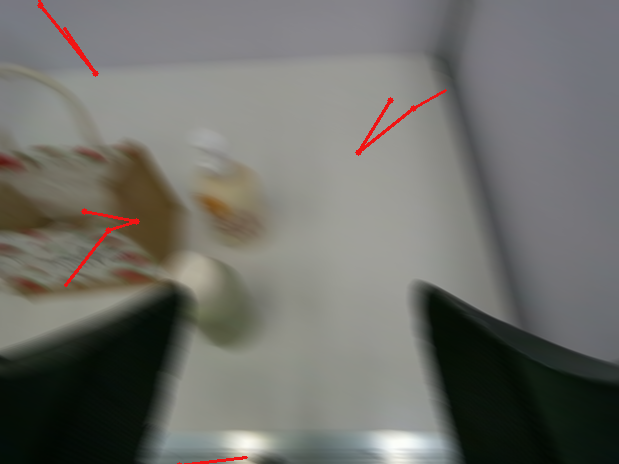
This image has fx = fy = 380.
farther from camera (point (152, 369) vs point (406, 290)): point (406, 290)
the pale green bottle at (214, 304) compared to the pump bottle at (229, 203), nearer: pale green bottle
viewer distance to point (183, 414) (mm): 446
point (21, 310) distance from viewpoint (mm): 527
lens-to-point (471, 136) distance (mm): 670
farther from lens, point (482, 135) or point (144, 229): point (482, 135)
